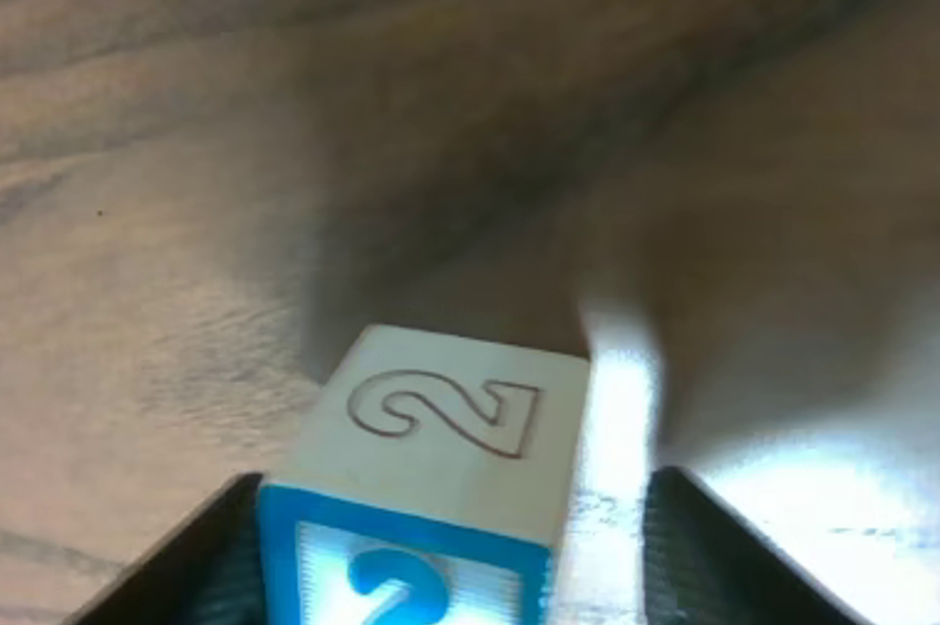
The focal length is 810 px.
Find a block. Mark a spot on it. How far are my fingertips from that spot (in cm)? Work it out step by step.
Where the fingertips would meet: at (449, 532), depth ~ 9.5 cm
Block: at (412, 504), depth ~ 7.5 cm
Forward = object depth - fingertip depth = 7.5 - 9.5 = -2.0 cm
Right of the fingertips ~ -0.3 cm
Down from the fingertips ~ -1.0 cm
Distance = sqrt(forward**2 + right**2 + down**2) = sqrt((-2.0)**2 + (-0.3)**2 + (-1.0)**2) = 2.3 cm
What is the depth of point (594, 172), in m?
0.088
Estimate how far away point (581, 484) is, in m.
0.107
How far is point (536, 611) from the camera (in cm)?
7.4
